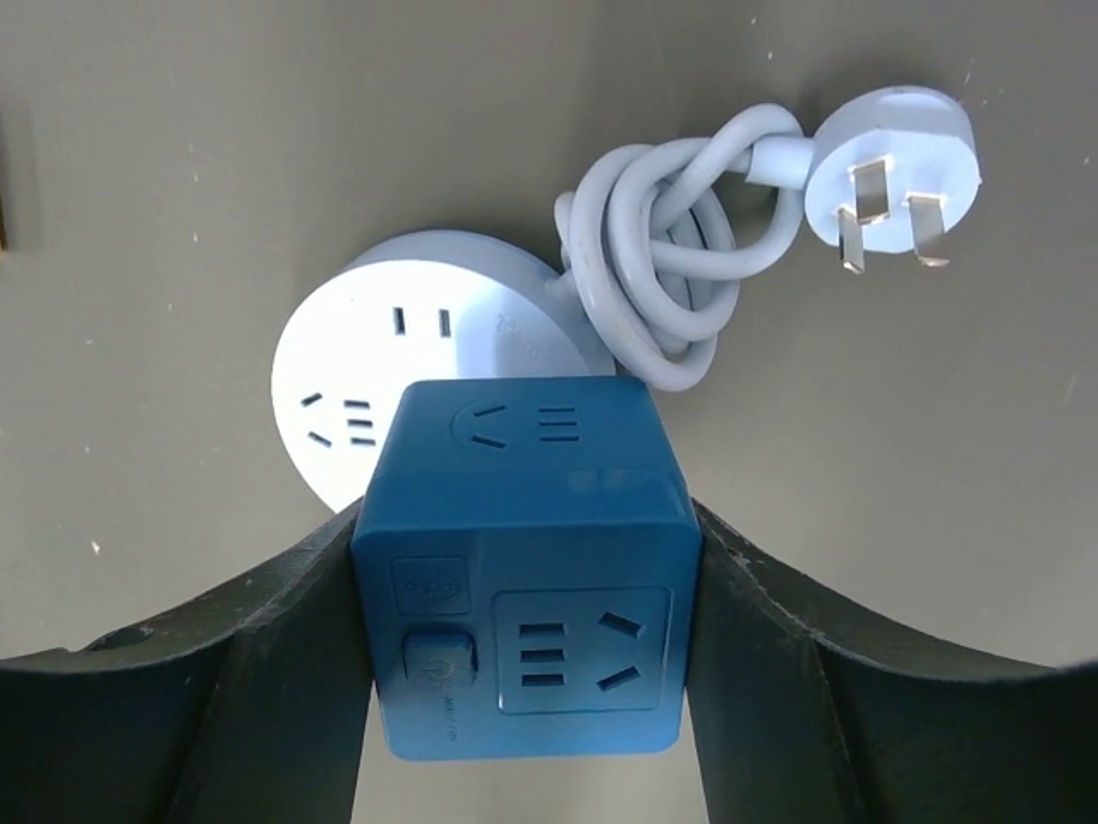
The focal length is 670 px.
**Question:** Edge to edge, how wide is the blue cube socket at x=527, y=545? [cm]
**Answer:** about 5.6 cm

**Question:** Can you tell how far the blue cube socket at x=527, y=545 is from the camera? [cm]
**Answer:** about 11.0 cm

